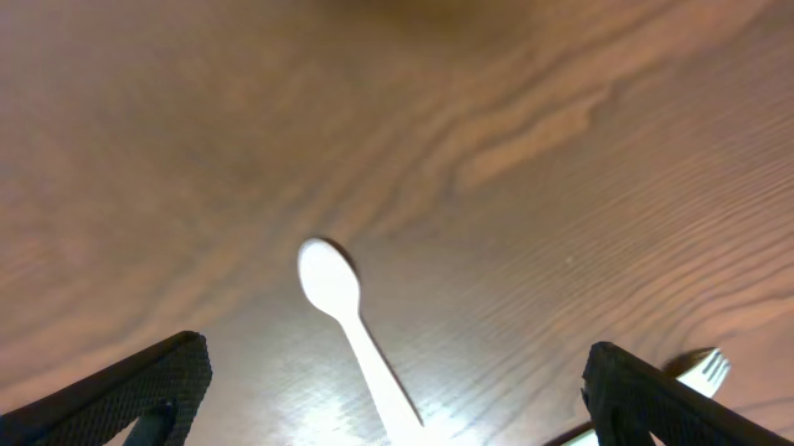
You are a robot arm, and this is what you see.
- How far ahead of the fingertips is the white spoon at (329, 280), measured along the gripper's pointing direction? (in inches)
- approximately 6.1 inches
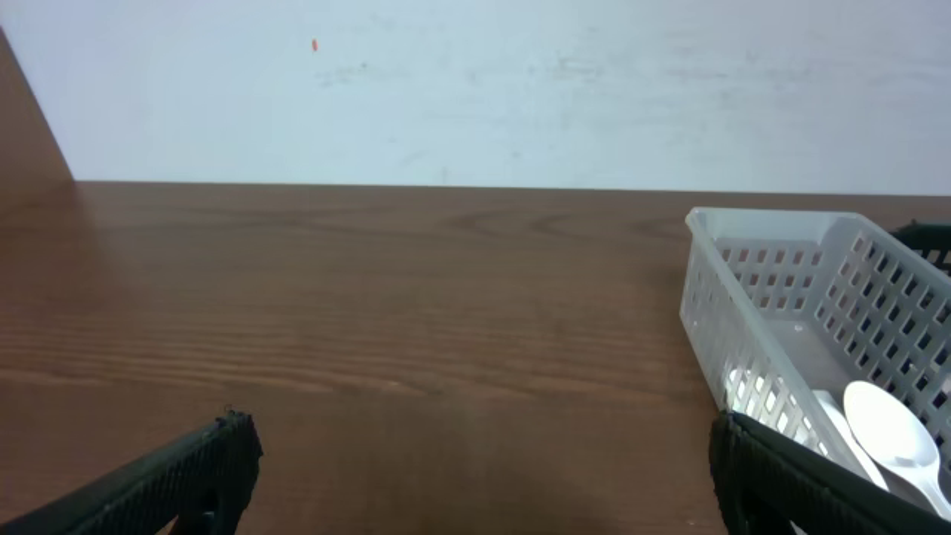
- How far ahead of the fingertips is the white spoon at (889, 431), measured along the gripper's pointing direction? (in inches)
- approximately 5.6 inches
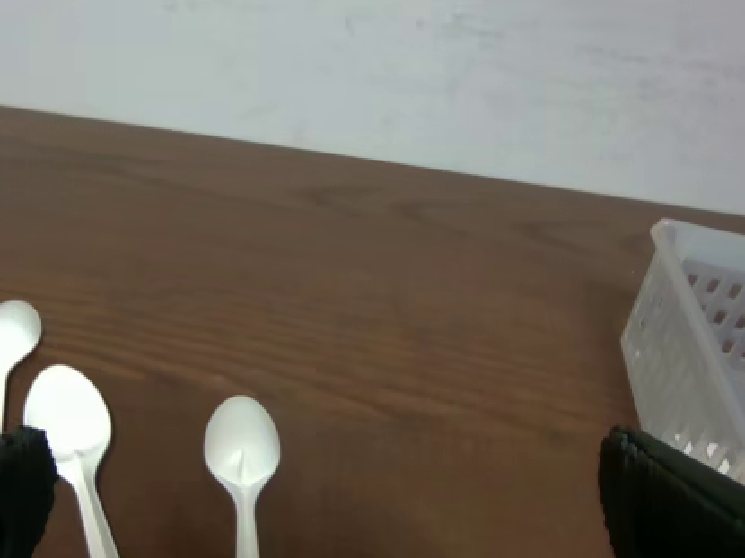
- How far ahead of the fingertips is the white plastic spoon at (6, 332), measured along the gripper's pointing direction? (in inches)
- approximately 8.2 inches
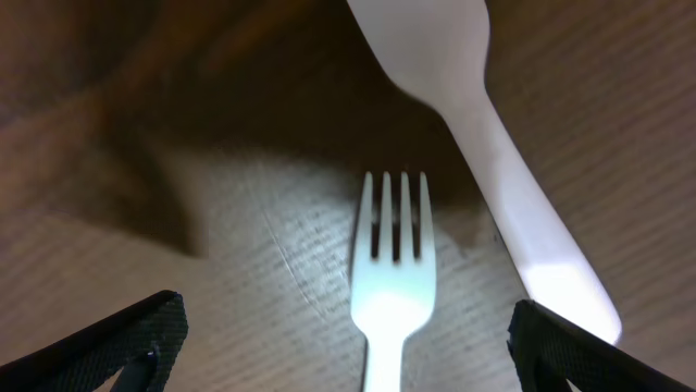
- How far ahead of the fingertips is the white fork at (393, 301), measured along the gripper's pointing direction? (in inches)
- approximately 0.6 inches
